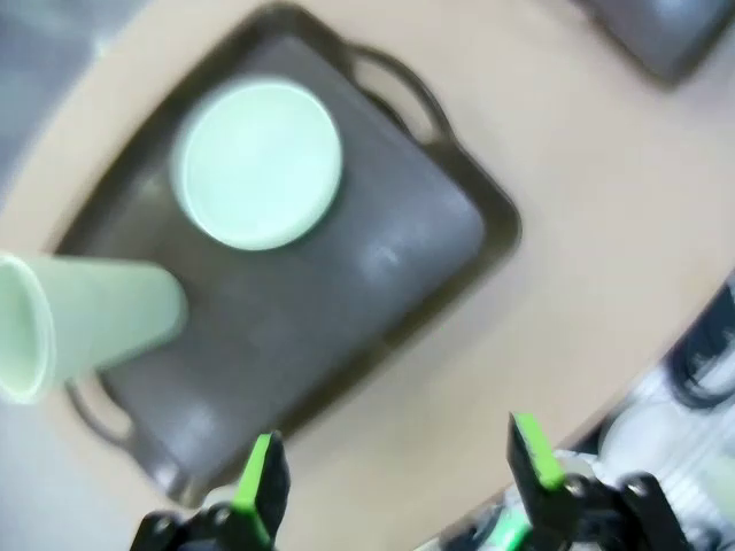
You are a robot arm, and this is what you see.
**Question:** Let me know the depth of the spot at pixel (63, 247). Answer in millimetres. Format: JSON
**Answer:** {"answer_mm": 334}

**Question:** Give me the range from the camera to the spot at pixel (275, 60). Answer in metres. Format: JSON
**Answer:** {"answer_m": 0.304}

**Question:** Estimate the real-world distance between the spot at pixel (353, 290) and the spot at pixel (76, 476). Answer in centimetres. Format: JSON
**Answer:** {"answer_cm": 41.8}

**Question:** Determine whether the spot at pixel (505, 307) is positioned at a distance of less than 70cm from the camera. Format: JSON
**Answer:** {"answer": true}

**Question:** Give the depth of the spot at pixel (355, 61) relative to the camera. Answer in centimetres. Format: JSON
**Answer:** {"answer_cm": 29.7}

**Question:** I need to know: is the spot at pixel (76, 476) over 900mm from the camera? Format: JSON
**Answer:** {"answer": false}

